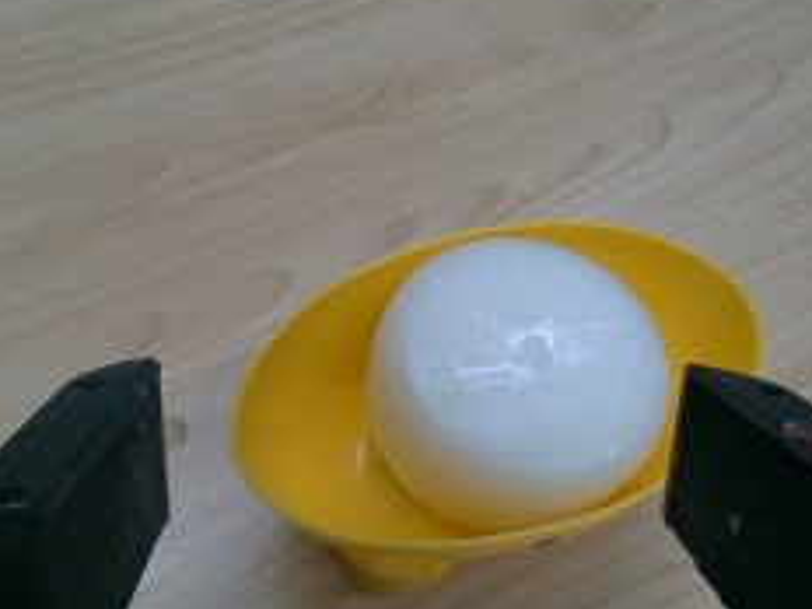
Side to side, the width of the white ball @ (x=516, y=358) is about 6.3 cm.
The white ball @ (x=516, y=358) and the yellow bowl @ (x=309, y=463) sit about 5.3 cm from each other.
